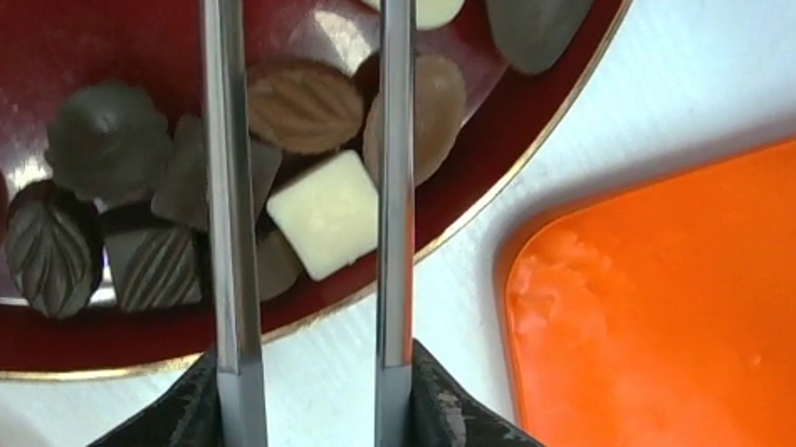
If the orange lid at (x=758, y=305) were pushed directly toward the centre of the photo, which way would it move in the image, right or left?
left

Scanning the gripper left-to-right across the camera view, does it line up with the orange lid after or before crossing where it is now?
after

